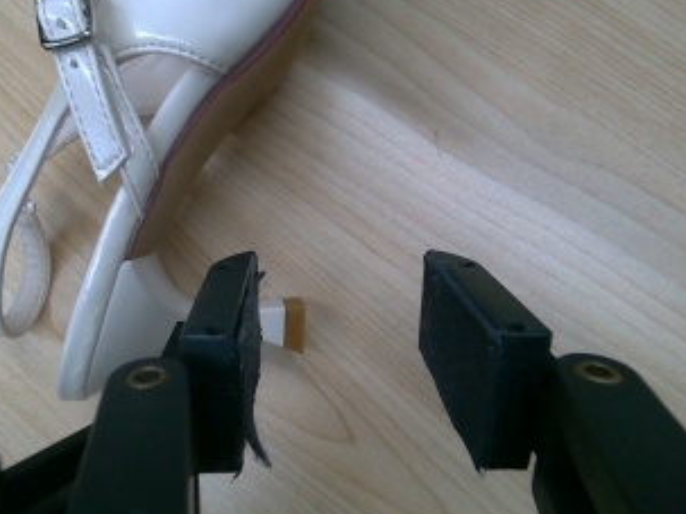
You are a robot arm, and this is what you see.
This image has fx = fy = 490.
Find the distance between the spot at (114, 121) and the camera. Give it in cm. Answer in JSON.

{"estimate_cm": 10.8}

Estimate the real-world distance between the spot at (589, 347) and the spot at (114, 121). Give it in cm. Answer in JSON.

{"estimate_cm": 16.0}

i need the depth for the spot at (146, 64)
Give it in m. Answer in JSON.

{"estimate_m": 0.118}

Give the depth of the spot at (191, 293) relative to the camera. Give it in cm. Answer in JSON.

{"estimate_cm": 16.9}

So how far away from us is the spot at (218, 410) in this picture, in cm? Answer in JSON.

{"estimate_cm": 7.4}

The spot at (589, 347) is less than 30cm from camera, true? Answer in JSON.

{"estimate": true}

